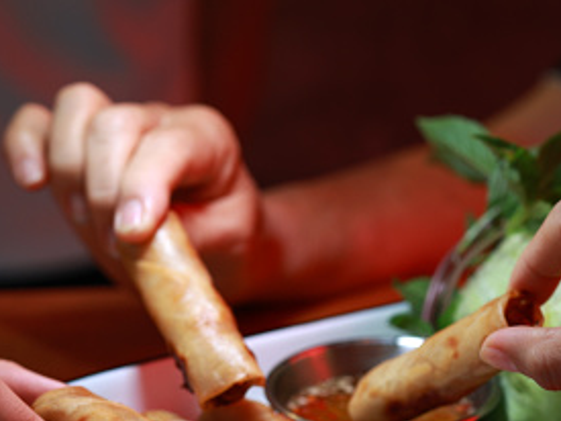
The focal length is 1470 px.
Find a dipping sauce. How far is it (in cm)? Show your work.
Position in the image: (341, 393)
Edges: (290, 399), (468, 417)
Apparent size = √((468 - 290)² + (417 - 399)²) = 179 px
Physical size ≈ 6.6 cm
Distance = focal length × physical size / apparent size = 1470 × 6.6 / 179 = 54.2 cm
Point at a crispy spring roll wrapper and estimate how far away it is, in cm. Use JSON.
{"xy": [437, 366], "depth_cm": 48.9}
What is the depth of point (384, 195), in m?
0.765
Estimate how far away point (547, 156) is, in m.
0.533
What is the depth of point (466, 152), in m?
0.566
